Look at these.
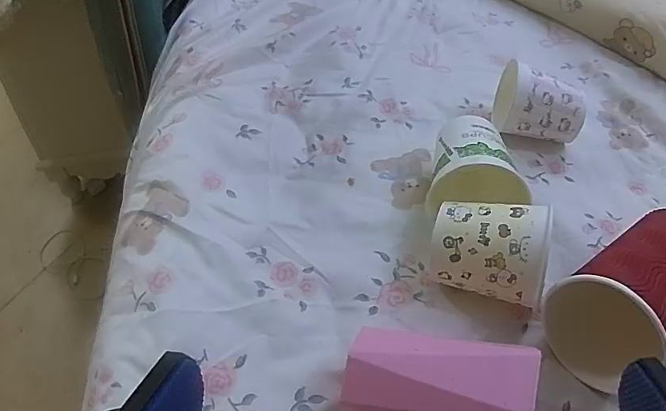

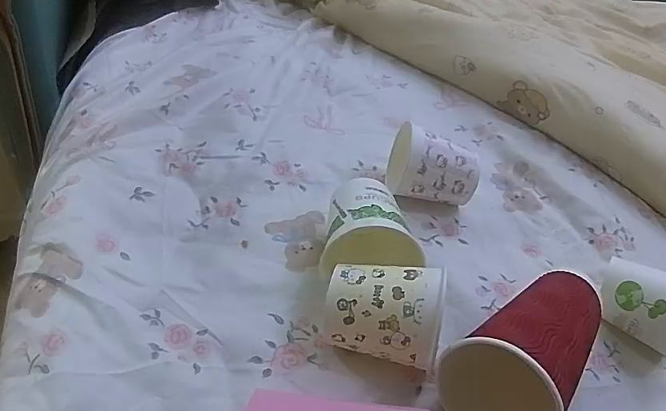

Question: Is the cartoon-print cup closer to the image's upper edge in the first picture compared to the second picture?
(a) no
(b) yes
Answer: b

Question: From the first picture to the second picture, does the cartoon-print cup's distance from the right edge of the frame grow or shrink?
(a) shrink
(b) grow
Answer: b

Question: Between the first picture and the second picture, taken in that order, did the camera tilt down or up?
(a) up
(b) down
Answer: a

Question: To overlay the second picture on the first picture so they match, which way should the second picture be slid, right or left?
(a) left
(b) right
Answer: b

